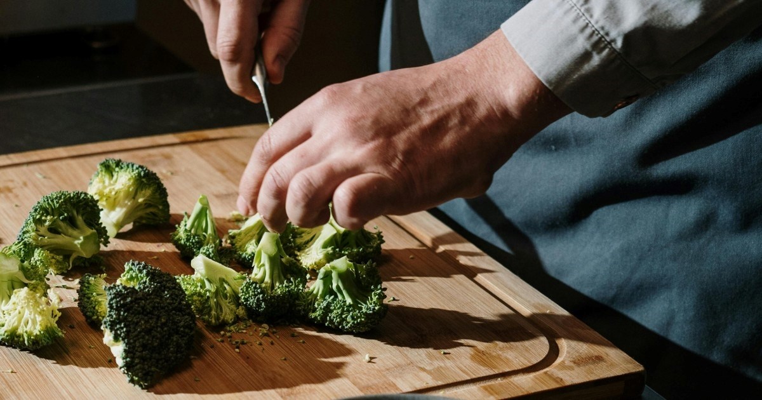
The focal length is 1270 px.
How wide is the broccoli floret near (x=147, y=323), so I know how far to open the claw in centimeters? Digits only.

4.5

